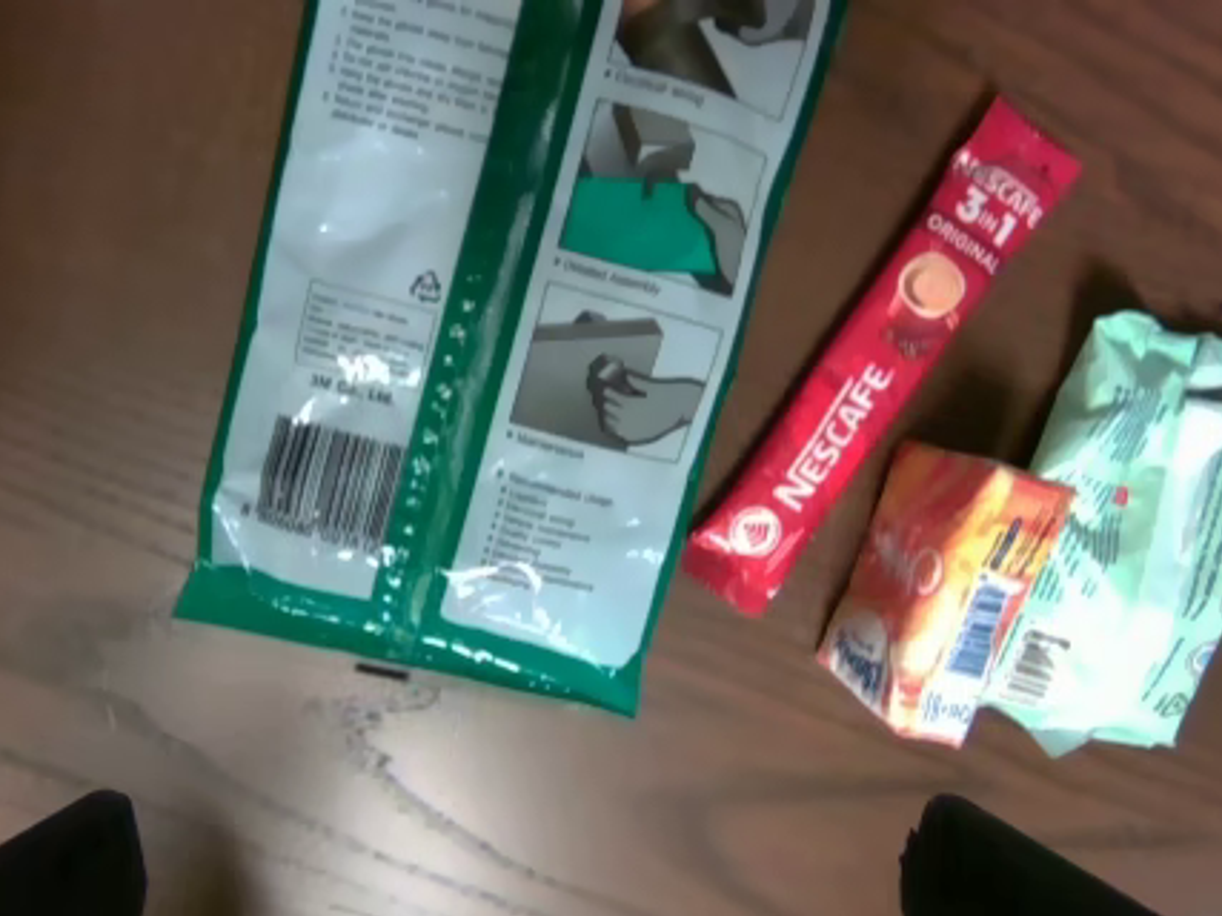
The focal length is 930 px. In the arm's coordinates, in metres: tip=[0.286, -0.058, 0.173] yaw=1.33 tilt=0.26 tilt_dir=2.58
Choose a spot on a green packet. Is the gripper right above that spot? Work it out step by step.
Green packet: pixel (450, 316)
Spot straight below the gripper: (464, 512)
Offset right in the picture ≈ -0.004 m
Offset up in the picture ≈ 0.053 m
Picture right, in the arm's axes = (cos(yaw), sin(yaw)) = (cos(1.33), sin(1.33)) = (0.238, 0.971)
Picture up, in the arm's axes = (-sin(yaw), cos(yaw)) = (-0.971, 0.238)
Move = offset right × picture right + offset up × picture up = -0.004 × (0.238, 0.971) + 0.053 × (-0.971, 0.238) = (-0.052, 0.009) m
New position = tip + move = (0.286, -0.058) + (-0.052, 0.009) = (0.234, -0.049) m
Distance to move = √((-0.052)² + 0.009²) = 0.053 m
Lined up (within 0.02 m)? 0.053 ≥ 0.02, so no
